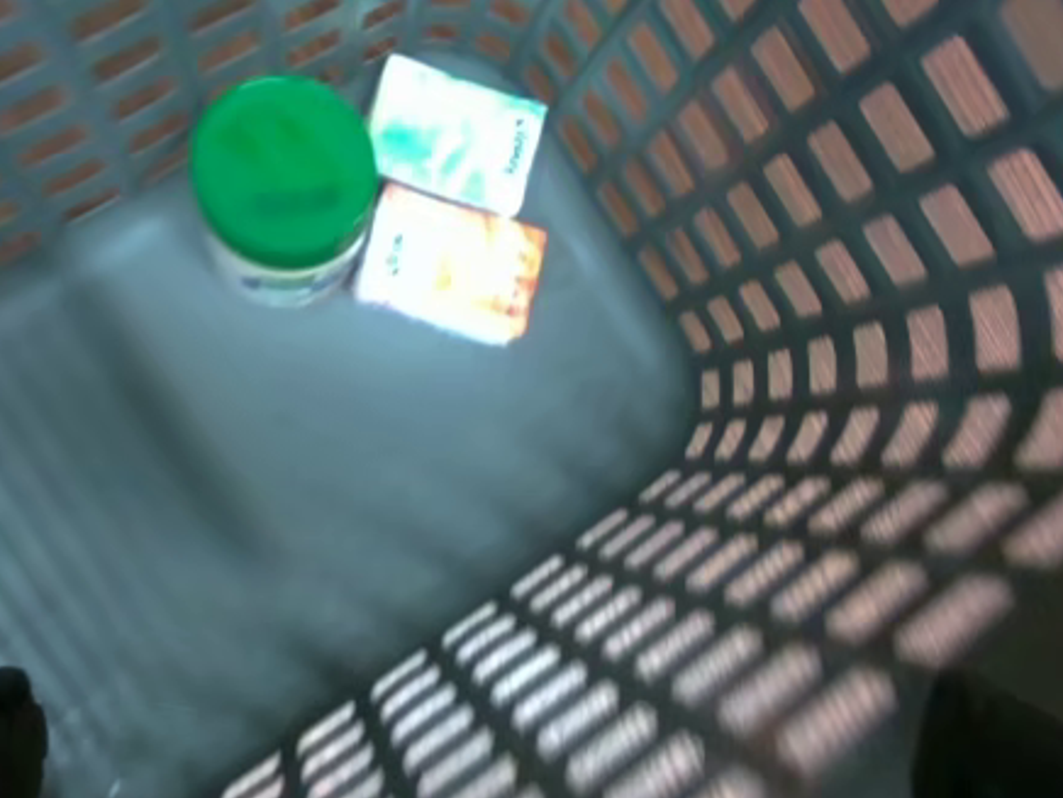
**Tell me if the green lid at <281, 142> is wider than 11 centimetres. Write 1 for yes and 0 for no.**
0

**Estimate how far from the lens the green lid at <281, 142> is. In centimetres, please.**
27.7 centimetres

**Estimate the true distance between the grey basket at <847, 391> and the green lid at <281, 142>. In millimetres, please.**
221 millimetres

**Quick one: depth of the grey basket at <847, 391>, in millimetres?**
286 millimetres

